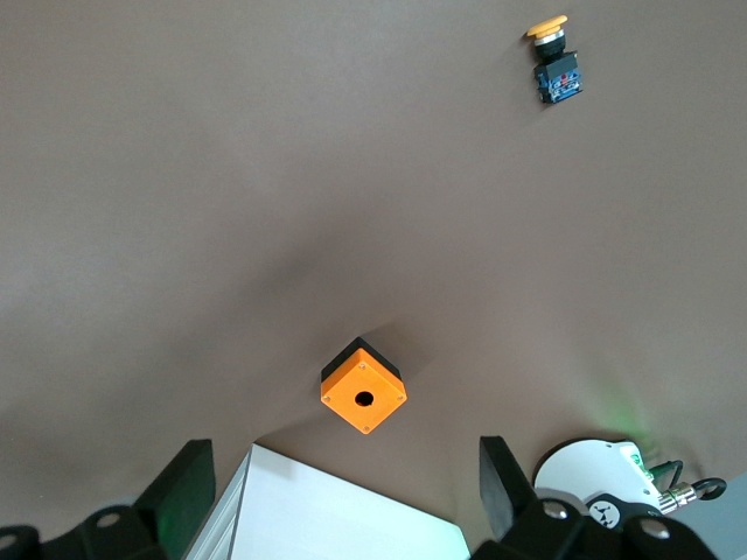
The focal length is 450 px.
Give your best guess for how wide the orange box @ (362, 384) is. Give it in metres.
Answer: 0.096 metres
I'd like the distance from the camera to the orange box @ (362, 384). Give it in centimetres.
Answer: 52.2 centimetres
